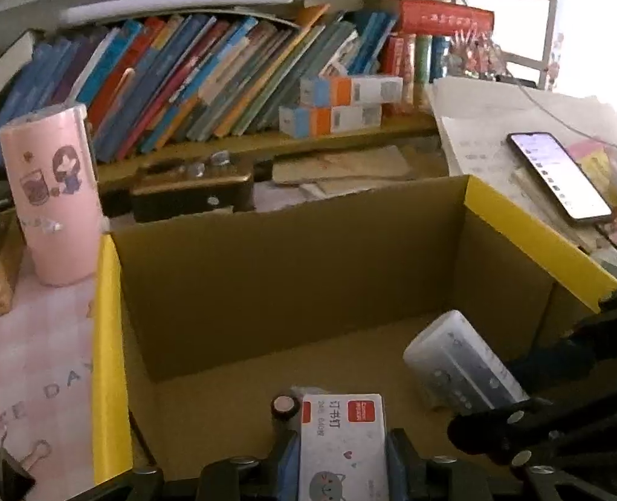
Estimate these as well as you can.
Give me the range from the camera to the point at (x=161, y=138).
(A) 85.9cm (B) 59.8cm (C) 123.3cm
B
nearer the camera? the point at (x=141, y=489) or the point at (x=298, y=42)
(A) the point at (x=141, y=489) (B) the point at (x=298, y=42)
A
From where this photo was taken, how far away is the point at (x=339, y=55)?
(A) 64.8cm (B) 419.1cm (C) 120.7cm (D) 224.9cm
A
I'd like the distance from the camera to the point at (x=331, y=337).
(A) 32.7cm (B) 20.5cm
A
